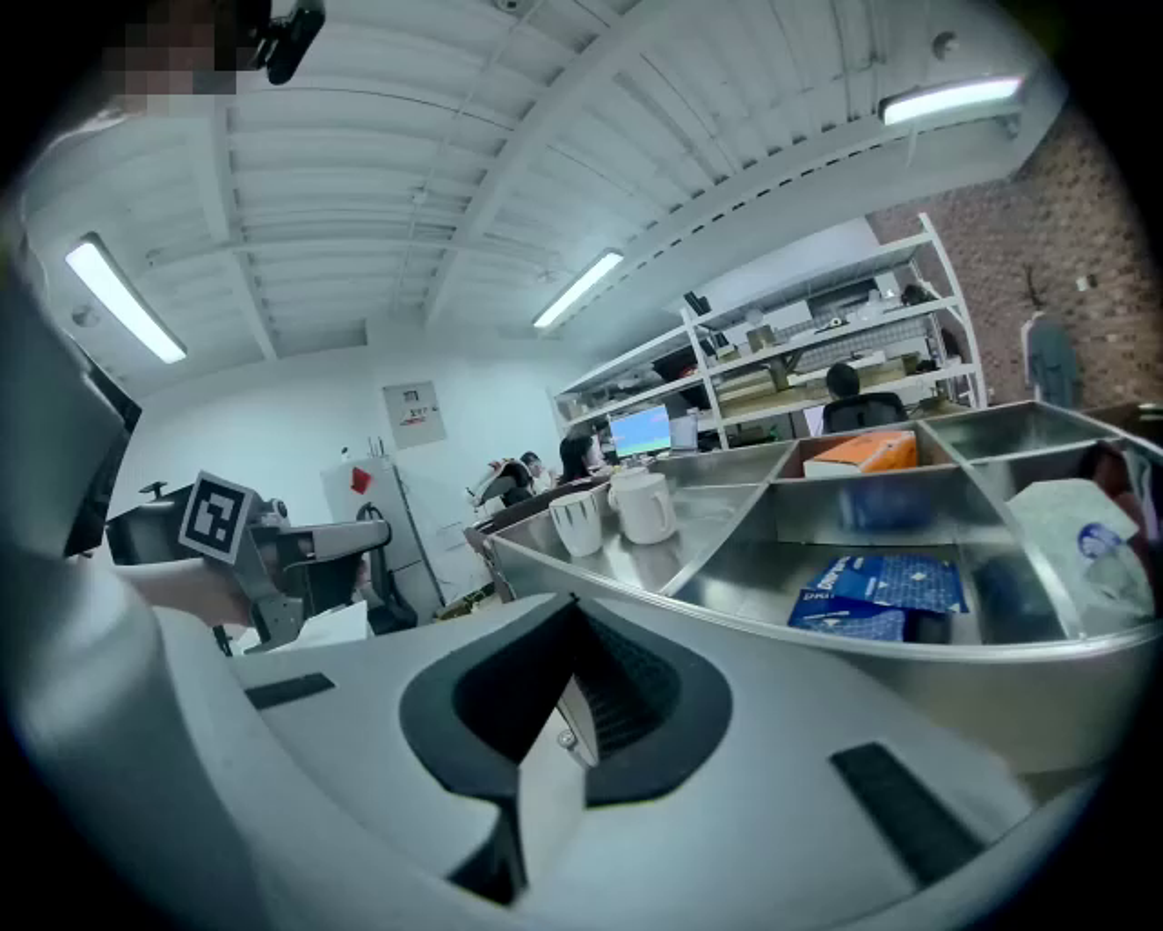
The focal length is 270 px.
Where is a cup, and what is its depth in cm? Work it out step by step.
Location: (575, 515)
Edges: (556, 529), (601, 520)
Size in the image = sqrt((601 - 556)^2 + (529 - 520)^2) = 46 px
True size: about 7.6 cm
Depth = focal length * true size / size in the image = 270 * 7.6 / 46 = 44.6 cm
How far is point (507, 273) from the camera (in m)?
2.278
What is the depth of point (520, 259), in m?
1.844
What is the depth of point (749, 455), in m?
0.485
